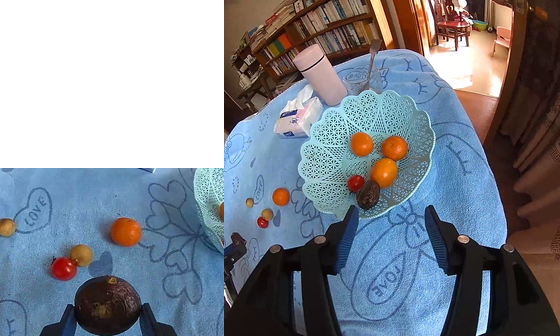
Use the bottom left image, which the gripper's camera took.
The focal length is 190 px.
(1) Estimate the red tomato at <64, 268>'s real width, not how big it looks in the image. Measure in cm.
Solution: 3.0 cm
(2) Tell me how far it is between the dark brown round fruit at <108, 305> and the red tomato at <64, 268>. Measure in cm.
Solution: 10.8 cm
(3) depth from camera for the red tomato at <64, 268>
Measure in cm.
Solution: 20.5 cm
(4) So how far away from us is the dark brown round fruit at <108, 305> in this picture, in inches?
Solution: 4.3 in
